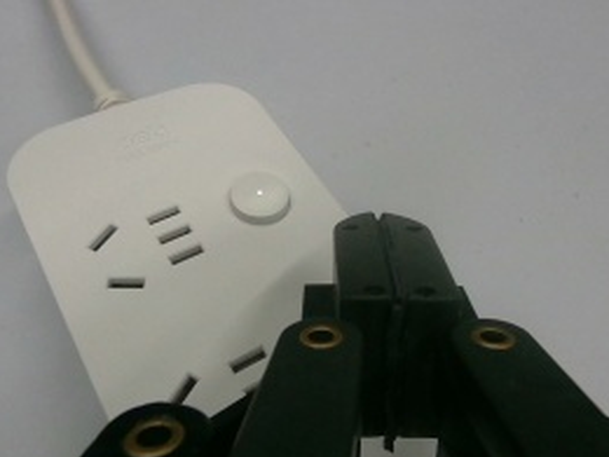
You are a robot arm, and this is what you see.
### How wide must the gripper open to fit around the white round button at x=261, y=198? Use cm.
1.4cm

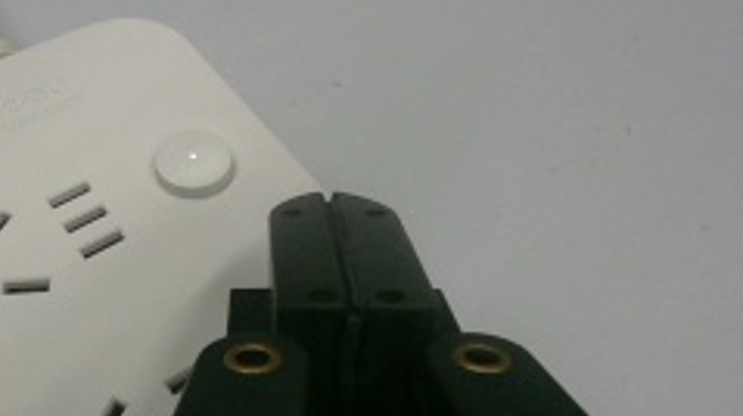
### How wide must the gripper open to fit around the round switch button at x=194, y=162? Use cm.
1.5cm

